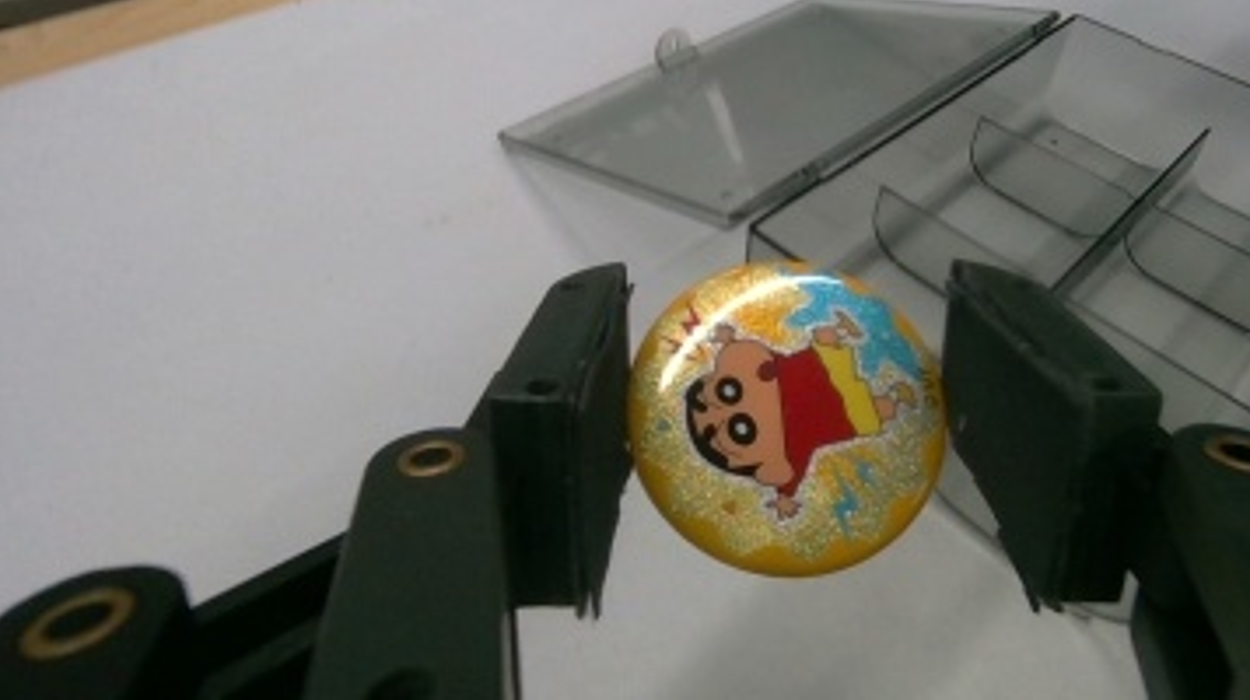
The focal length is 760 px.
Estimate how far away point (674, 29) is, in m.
0.35
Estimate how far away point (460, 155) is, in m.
0.28
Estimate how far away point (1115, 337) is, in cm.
23.1
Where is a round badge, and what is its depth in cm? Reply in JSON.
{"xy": [786, 393], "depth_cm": 8.9}
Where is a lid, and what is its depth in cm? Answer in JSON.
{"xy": [712, 131], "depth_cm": 29.5}
